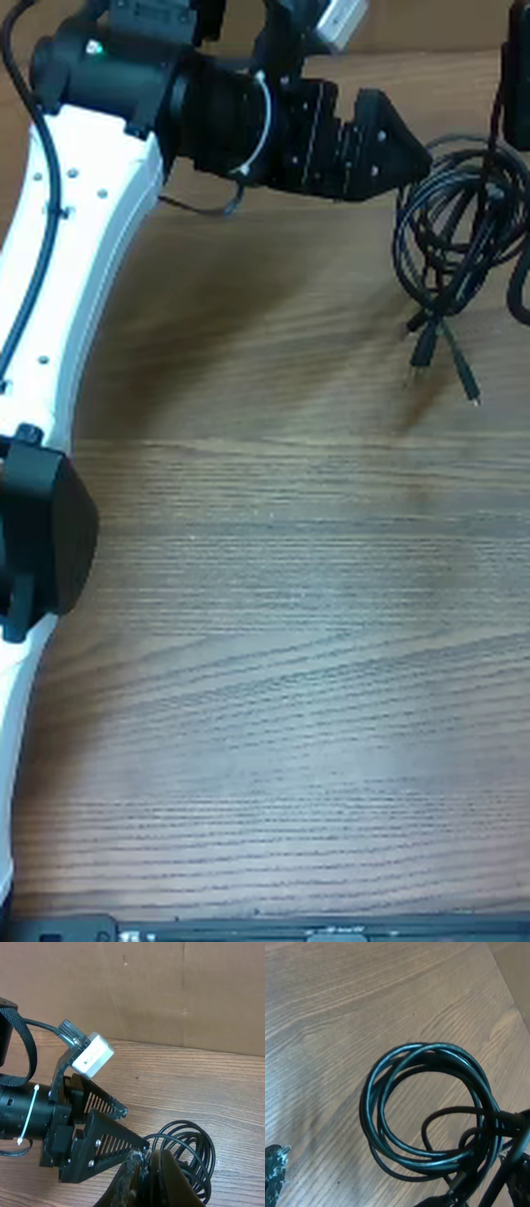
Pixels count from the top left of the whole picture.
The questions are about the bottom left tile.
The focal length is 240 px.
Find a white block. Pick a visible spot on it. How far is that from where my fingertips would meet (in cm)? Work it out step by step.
Where the fingertips would meet: at (155, 1161), depth ≈ 9.5 cm
White block: at (91, 1053), depth ≈ 23.2 cm
Forward = object depth - fingertip depth = 23.2 - 9.5 = 13.7 cm
Right of the fingertips ≈ -6.2 cm
Down from the fingertips ≈ -5.4 cm
Total distance = √(forward² + right² + down²) = √(13.7² + (-6.2)² + (-5.4)²) = 16.0 cm
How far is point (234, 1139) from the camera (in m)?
0.464
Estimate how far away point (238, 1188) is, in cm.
42.4
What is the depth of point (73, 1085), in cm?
27.0
